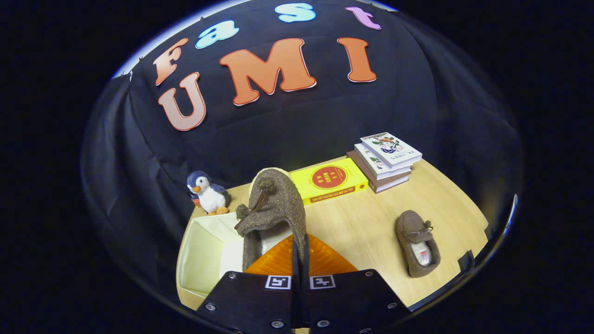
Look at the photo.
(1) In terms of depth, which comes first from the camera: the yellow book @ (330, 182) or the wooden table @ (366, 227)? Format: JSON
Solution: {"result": "wooden table"}
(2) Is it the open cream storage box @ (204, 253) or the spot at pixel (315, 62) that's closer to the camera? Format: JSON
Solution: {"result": "open cream storage box @ (204, 253)"}
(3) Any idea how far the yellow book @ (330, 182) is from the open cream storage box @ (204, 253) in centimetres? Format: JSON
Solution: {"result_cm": 49.4}
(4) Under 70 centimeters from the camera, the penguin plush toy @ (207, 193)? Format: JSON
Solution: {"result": true}
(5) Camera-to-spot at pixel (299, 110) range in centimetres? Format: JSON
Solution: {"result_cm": 60.7}
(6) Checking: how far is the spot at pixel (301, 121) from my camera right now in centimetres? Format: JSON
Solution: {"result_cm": 63.8}
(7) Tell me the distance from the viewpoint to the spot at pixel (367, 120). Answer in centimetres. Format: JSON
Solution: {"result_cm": 66.2}
